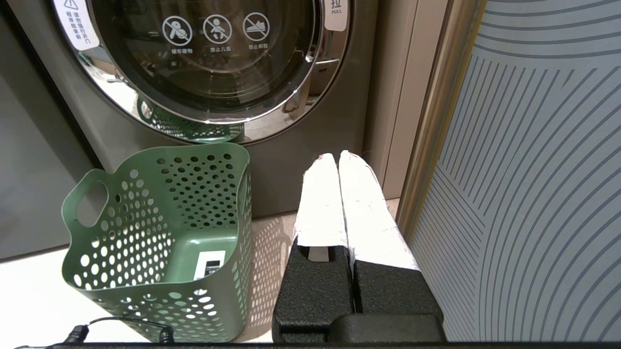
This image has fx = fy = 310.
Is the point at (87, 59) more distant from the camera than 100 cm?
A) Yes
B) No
B) No
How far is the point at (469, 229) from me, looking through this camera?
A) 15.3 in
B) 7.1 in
A) 15.3 in
